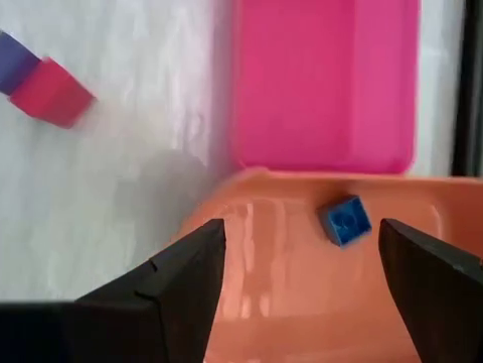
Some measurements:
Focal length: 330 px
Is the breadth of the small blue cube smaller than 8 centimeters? yes
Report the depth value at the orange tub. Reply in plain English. I'd say 26.9 centimeters.
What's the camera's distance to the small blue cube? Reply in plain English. Roughly 26.0 centimeters from the viewpoint.
